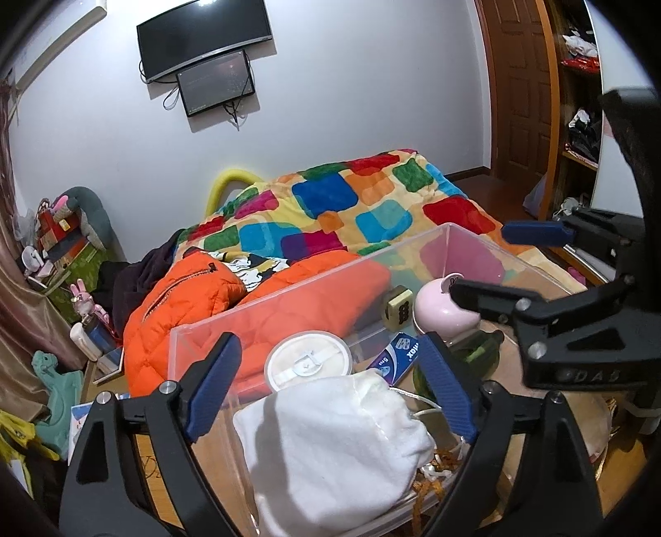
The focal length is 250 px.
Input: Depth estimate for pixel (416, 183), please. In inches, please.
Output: 24.2 in
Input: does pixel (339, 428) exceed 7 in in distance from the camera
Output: no
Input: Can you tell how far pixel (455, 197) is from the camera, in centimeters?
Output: 57.8 cm
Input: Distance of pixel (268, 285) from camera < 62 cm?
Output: yes
